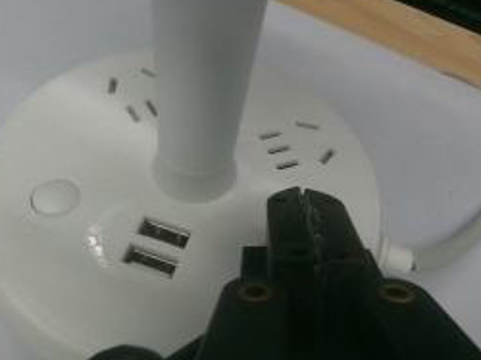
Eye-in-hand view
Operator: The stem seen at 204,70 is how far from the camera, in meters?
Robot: ~0.085 m.
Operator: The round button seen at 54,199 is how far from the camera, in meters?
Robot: ~0.110 m.
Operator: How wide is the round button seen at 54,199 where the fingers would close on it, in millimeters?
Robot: ~12 mm.
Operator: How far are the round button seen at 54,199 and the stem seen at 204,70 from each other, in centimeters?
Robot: ~5.6 cm.
